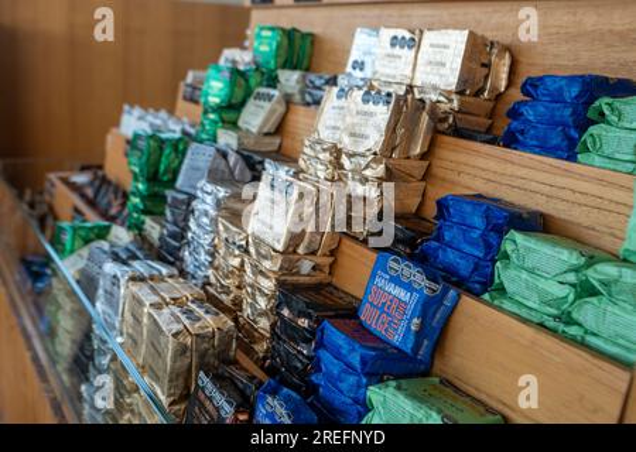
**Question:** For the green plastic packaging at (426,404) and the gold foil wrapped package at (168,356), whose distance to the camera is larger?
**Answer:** the gold foil wrapped package

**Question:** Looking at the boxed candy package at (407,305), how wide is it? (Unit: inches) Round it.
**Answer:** ~3 in

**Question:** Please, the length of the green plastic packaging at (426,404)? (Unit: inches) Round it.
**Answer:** ~3 in

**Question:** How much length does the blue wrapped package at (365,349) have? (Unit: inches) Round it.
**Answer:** ~3 in

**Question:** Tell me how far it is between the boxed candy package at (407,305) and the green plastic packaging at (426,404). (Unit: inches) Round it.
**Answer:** ~3 in

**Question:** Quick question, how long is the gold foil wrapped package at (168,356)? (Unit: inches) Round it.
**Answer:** ~3 in

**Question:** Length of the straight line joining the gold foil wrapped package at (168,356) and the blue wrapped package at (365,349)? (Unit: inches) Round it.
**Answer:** ~6 in

